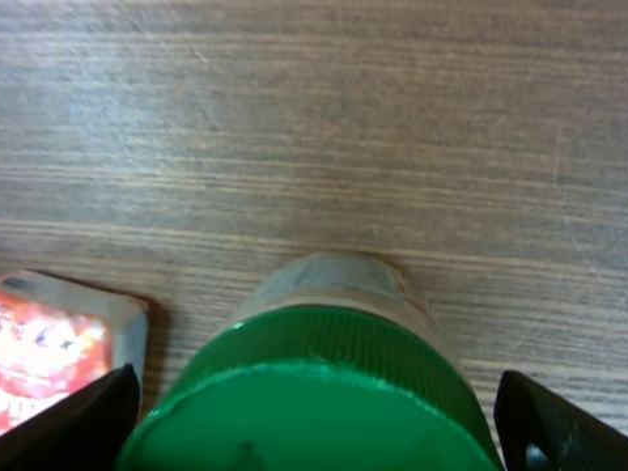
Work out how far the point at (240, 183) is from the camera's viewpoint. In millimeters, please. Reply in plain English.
Roughly 142mm.
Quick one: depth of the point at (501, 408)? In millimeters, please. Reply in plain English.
It's about 91mm away.
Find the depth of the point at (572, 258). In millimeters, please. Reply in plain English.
Roughly 132mm.
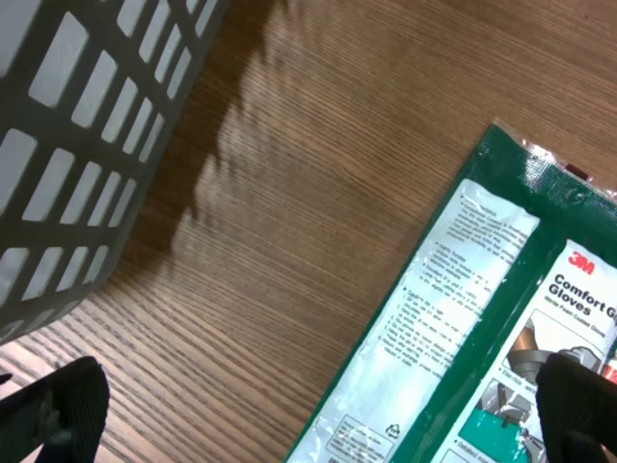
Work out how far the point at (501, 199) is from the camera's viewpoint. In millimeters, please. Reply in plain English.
Roughly 251mm.
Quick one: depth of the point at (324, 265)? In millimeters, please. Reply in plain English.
It's about 260mm away.
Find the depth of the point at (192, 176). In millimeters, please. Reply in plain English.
Roughly 268mm.
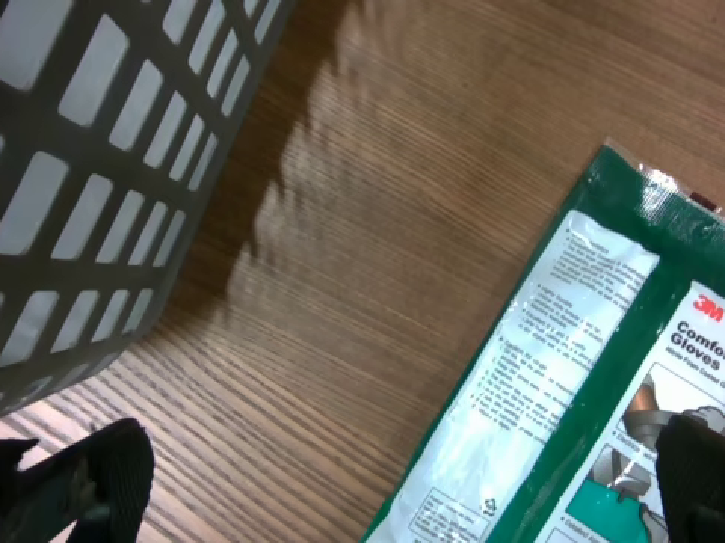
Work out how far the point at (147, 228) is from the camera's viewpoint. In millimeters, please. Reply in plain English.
Roughly 195mm.
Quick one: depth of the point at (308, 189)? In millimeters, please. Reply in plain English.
It's about 269mm away.
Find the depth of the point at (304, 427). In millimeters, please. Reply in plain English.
Roughly 260mm.
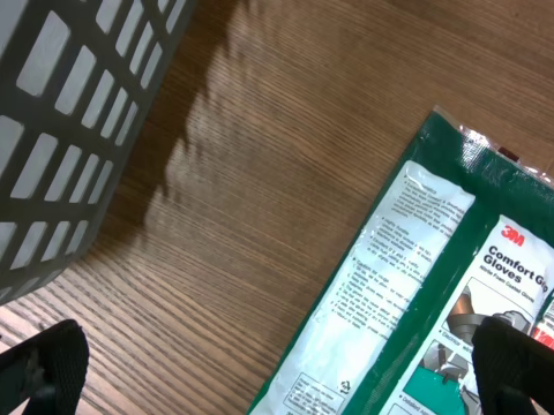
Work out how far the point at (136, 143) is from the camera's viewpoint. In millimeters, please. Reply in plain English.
Roughly 267mm.
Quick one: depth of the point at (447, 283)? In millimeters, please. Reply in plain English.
It's about 241mm away.
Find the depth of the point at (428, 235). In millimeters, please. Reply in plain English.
Roughly 245mm.
